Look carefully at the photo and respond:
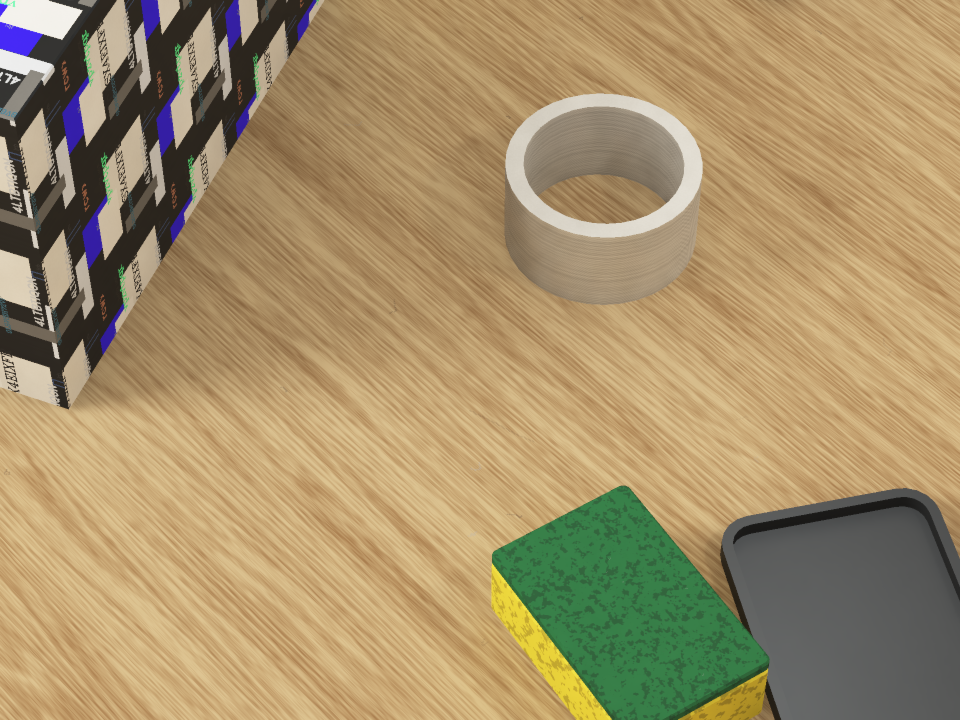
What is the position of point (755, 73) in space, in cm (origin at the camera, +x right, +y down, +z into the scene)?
(14.1, -14.7, 137.2)

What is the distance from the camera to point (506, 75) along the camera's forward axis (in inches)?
53.95

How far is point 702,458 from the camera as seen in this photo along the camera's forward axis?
47.89 inches

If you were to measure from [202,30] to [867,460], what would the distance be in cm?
36.6

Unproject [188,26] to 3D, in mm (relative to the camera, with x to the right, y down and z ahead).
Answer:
(-134, -153, 1234)

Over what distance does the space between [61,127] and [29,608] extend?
8.25 inches

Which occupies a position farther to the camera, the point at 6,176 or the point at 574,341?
the point at 574,341

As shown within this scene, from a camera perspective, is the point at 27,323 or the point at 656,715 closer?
the point at 656,715

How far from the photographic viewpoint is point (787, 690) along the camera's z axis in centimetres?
113.5

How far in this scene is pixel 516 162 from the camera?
126.6 centimetres

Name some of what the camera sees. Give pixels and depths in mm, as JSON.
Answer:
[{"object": "sponge", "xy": [625, 619], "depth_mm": 1113}]

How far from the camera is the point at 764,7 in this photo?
1.40 meters

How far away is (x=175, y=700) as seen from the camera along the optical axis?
113.5 cm

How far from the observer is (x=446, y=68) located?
4.506 ft

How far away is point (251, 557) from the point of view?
118.1cm

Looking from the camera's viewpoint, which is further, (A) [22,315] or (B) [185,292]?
(B) [185,292]

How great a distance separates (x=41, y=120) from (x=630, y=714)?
0.34 meters

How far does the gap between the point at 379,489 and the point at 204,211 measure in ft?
0.62
